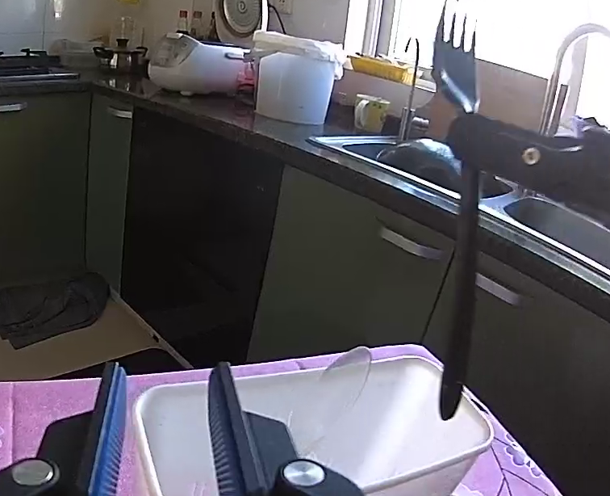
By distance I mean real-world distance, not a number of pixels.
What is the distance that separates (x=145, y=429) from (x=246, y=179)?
957mm

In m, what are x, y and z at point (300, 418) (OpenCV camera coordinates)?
(0.001, 0.073, 0.208)

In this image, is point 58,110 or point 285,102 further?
point 58,110

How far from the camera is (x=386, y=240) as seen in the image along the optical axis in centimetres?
86.6

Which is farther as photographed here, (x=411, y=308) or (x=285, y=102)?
(x=285, y=102)

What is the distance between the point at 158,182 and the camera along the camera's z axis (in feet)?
4.367

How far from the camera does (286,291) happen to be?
3.554ft

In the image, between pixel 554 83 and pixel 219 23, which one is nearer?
pixel 554 83

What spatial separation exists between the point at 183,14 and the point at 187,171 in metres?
0.856

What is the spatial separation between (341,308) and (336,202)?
208 millimetres

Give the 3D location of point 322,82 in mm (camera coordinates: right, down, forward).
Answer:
(59, -417, 1229)

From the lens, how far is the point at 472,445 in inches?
7.71

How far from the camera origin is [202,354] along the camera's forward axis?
1.353 m

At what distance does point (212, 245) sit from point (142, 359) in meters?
0.499

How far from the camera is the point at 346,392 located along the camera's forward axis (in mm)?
218

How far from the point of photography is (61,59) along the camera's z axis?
1.781 metres

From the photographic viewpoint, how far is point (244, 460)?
3.23 inches

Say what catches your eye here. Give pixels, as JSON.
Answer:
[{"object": "black plastic fork", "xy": [465, 246]}, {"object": "clear plastic spoon", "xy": [340, 384]}]
